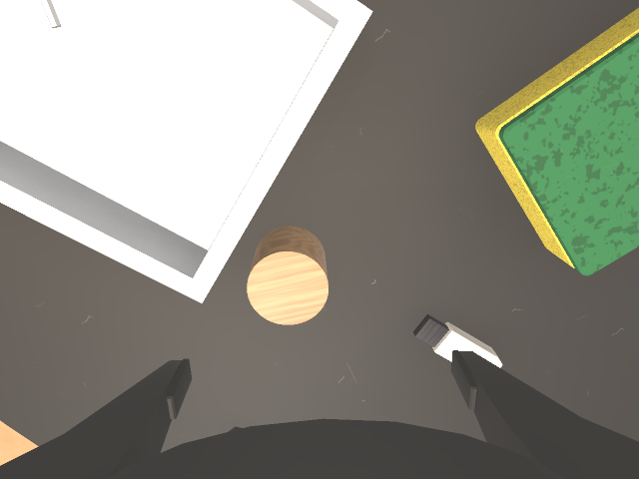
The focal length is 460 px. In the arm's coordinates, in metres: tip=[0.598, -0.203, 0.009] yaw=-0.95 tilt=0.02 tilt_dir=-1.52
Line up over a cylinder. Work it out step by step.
Cylinder: pixel (289, 276)
Spot straight below the gripper: (316, 269)
Error right in the image ≈ -0.010 m
Error up in the image ≈ -0.002 m
Image right, in the arm's axes = (cos(yaw), sin(yaw)) = (cos(-0.95), sin(-0.95)) = (0.582, -0.813)
Image up, in the arm's axes = (-sin(yaw), cos(yaw)) = (0.813, 0.582)
Move = error right × image right + error up × image up = -0.010 × (0.582, -0.813) + (-0.002) × (0.813, 0.582) = (-0.007, 0.007) m
Target = tip + move = (0.598, -0.203) + (-0.007, 0.007) = (0.591, -0.196) m
Length of the move = √((-0.007)² + 0.007²) = 0.010 m
Already lined up (within 0.02 m)? 0.010 < 0.02, so yes
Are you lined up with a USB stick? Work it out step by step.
USB stick: pixel (451, 340)
Spot straight below the gripper: (316, 269)
Error right in the image ≈ 0.064 m
Error up in the image ≈ -0.050 m
Image right, in the arm's axes = (cos(yaw), sin(yaw)) = (cos(-0.95), sin(-0.95)) = (0.582, -0.813)
Image up, in the arm's axes = (-sin(yaw), cos(yaw)) = (0.813, 0.582)
Move = error right × image right + error up × image up = 0.064 × (0.582, -0.813) + (-0.050) × (0.813, 0.582) = (-0.003, -0.081) m
Target = tip + move = (0.598, -0.203) + (-0.003, -0.081) = (0.595, -0.284) m
Length of the move = √((-0.003)² + (-0.081)²) = 0.081 m
Lined up (within 0.02 m)? 0.081 ≥ 0.02, so no
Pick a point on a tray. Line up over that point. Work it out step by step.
Tray: pixel (161, 119)
Spot straight below the gripper: (316, 269)
Error right in the image ≈ -0.060 m
Error up in the image ≈ 0.057 m
Image right, in the arm's axes = (cos(yaw), sin(yaw)) = (cos(-0.95), sin(-0.95)) = (0.582, -0.813)
Image up, in the arm's axes = (-sin(yaw), cos(yaw)) = (0.813, 0.582)
Move = error right × image right + error up × image up = -0.060 × (0.582, -0.813) + 0.057 × (0.813, 0.582) = (0.011, 0.082) m
Target = tip + move = (0.598, -0.203) + (0.011, 0.082) = (0.609, -0.121) m
Length of the move = √(0.011² + 0.082²) = 0.083 m
Already lined up (within 0.02 m)? 0.083 ≥ 0.02, so no
